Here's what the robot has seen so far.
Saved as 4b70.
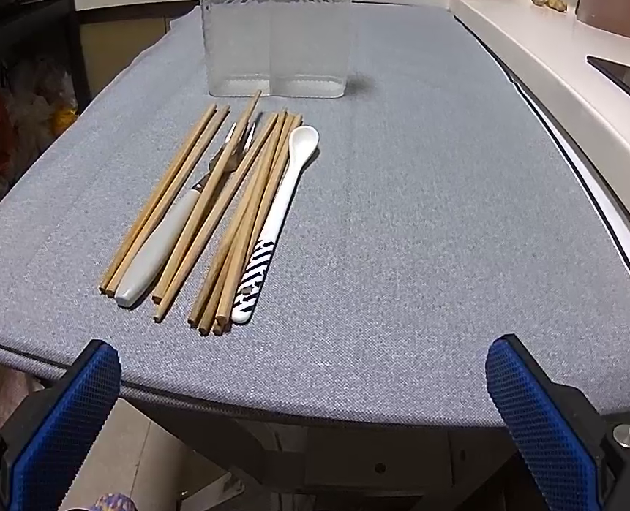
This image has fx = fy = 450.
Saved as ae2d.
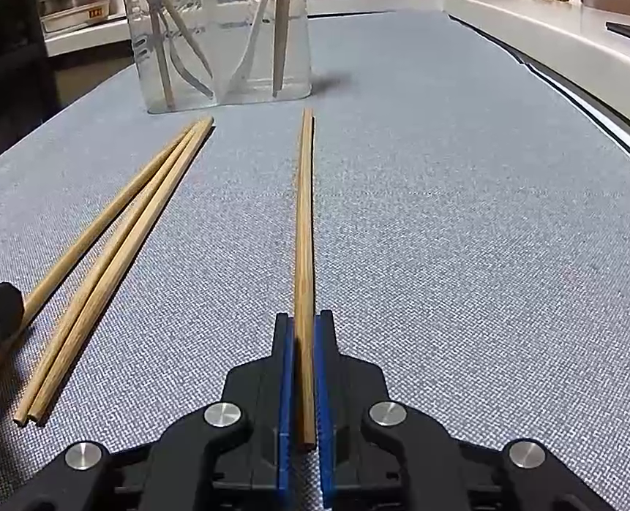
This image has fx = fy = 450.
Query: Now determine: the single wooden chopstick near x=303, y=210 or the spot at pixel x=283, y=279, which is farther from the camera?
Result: The single wooden chopstick near x=303, y=210
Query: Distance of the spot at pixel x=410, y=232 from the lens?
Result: About 7.0 inches
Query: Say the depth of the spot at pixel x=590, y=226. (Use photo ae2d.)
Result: About 6.7 inches
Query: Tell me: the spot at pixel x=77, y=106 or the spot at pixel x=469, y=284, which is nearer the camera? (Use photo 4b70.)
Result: The spot at pixel x=469, y=284
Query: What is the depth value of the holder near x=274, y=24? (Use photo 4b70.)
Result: About 15.3 inches
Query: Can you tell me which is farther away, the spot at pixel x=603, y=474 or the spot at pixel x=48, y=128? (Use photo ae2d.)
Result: The spot at pixel x=48, y=128
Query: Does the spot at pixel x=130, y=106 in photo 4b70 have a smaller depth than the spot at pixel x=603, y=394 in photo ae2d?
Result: No
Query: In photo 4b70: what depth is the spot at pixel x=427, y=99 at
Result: About 17.1 inches
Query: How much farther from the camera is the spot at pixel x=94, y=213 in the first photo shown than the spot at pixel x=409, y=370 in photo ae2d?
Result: 6.2 inches
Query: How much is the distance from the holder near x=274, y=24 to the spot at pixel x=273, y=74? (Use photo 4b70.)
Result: About 2.0 inches
